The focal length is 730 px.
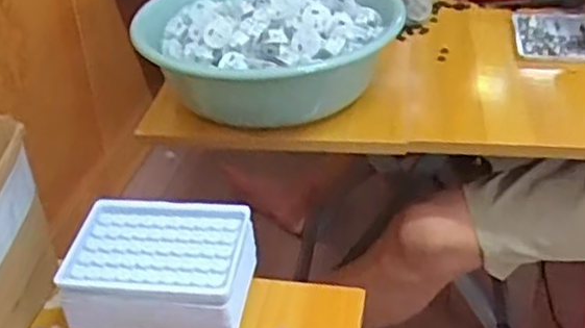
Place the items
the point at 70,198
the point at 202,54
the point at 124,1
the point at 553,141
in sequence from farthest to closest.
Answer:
1. the point at 70,198
2. the point at 124,1
3. the point at 553,141
4. the point at 202,54

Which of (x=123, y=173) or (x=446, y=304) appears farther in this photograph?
(x=123, y=173)

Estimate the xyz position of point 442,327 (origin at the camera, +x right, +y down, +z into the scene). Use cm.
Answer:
(23.2, 25.3, 115.1)

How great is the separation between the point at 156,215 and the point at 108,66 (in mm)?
831

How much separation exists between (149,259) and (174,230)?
0.114ft

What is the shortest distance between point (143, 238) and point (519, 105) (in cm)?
55.7

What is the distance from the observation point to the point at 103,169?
146.6cm

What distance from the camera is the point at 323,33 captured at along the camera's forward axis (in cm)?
77.4

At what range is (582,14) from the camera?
38.17 inches

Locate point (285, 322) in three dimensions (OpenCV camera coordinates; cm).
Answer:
(-0.6, 12.7, 59.0)

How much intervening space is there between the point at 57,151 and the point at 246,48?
30.41 inches

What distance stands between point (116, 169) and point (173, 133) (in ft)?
2.339

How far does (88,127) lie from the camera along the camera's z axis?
1401 millimetres

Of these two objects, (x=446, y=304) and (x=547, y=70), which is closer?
(x=547, y=70)

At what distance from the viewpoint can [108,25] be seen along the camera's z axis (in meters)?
1.329

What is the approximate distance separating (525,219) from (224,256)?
1.402ft

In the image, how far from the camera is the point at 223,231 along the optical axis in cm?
57.2

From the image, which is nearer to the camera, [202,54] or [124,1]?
[202,54]

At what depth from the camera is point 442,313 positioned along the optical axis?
116.1 cm

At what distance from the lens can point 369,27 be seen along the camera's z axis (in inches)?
31.30

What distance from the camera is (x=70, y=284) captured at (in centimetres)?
53.1

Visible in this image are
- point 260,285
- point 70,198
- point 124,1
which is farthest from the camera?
point 70,198

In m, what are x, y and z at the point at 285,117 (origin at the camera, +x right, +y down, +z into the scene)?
(-0.008, -0.051, 0.802)
